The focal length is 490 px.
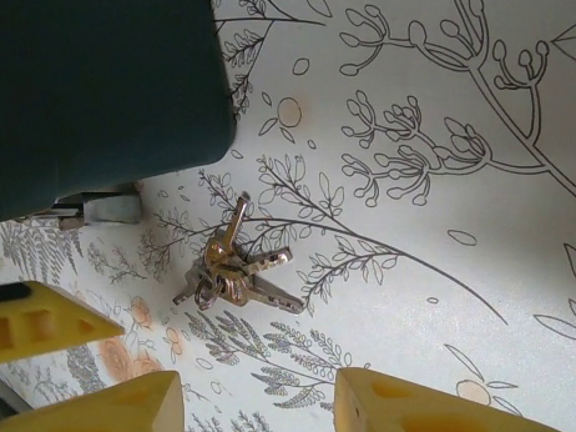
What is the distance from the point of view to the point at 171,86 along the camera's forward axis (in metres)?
0.138

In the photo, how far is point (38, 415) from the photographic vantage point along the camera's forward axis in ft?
0.229

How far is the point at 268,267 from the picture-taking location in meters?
0.167

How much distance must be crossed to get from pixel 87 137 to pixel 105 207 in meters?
0.087

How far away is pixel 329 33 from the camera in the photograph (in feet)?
0.414

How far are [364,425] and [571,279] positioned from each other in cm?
6.0

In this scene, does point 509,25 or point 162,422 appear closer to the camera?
point 162,422

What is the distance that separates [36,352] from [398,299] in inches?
4.80

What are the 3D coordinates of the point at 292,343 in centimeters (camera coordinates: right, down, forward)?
(0.1, 4.4, 16.9)

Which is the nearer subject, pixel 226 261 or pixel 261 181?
pixel 261 181

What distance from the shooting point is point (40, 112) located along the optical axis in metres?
0.109

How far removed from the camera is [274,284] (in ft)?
0.548

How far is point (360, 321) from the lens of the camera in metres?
0.146

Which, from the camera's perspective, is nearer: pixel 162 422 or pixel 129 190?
pixel 162 422

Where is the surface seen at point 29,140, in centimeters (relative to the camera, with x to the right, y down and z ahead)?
(-5.9, -1.7, 10.7)

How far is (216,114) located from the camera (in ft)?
0.497

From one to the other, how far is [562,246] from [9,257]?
1.268 feet

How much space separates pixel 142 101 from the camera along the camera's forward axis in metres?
0.131

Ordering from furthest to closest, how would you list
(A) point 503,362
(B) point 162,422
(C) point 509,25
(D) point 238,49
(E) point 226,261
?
(E) point 226,261 > (D) point 238,49 > (A) point 503,362 > (C) point 509,25 > (B) point 162,422

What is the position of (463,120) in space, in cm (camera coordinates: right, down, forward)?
(3.9, -2.1, 11.0)

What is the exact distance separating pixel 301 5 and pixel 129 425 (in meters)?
0.109

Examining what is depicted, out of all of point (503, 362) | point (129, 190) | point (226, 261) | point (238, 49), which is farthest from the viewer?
point (129, 190)

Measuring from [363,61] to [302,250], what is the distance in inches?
2.38
